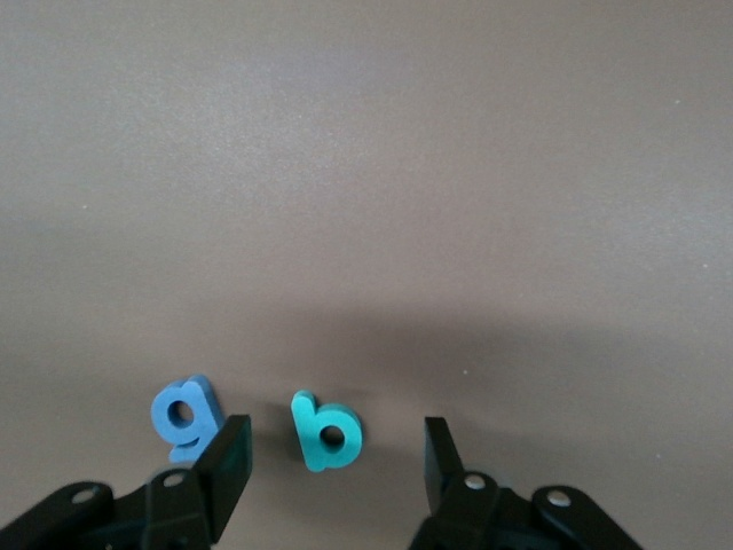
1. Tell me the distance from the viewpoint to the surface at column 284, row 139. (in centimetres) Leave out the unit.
17.4
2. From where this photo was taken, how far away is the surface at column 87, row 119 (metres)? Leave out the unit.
0.172
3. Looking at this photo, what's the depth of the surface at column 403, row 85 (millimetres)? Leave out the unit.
173
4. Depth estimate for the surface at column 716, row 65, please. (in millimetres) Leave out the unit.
175
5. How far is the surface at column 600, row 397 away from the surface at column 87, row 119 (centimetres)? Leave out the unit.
23.7
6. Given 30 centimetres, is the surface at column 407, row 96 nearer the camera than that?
yep
